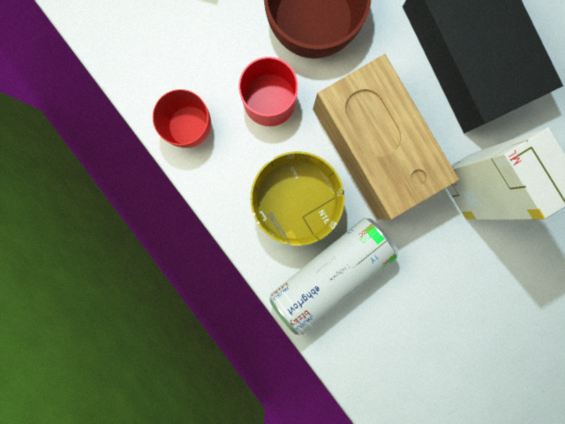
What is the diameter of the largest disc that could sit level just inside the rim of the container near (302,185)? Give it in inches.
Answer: 3.5 inches
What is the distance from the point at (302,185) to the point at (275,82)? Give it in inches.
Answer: 4.5 inches
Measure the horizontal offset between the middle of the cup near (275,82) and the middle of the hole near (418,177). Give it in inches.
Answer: 6.7 inches
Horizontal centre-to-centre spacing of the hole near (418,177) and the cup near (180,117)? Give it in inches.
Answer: 9.3 inches
